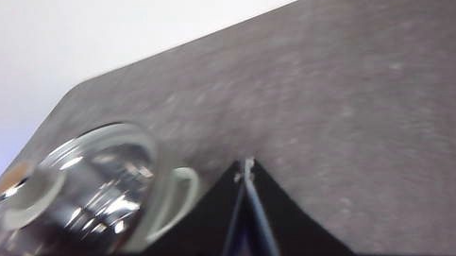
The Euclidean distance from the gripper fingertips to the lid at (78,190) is 41 centimetres.
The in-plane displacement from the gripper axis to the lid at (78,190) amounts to 19 centimetres left and 21 centimetres down.
